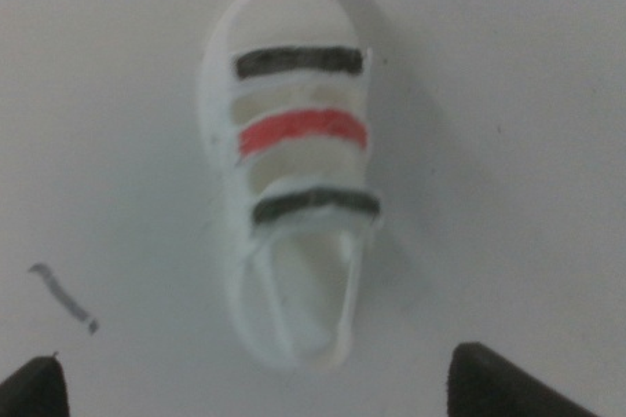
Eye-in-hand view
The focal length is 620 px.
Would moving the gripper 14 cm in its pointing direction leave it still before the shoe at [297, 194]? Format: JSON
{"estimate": false}
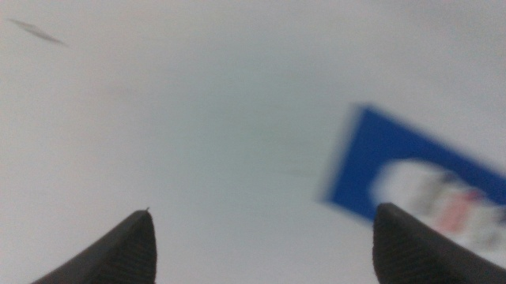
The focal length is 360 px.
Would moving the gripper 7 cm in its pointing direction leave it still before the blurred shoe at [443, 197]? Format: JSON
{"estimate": true}
